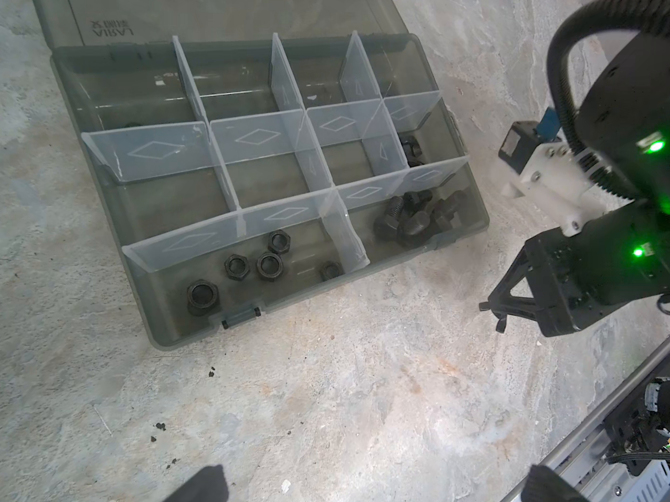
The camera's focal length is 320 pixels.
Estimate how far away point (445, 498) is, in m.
0.300
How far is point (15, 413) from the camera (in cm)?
20.3
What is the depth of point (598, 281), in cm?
21.8
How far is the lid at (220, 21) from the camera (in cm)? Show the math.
Actual size ≈ 29.5 cm
Edges: (40, 21), (402, 21)
Apparent size = 402 - 40 = 362 px
Depth = focal length * actual size / apparent size = 320 * 29.5 / 362 = 26.1 cm
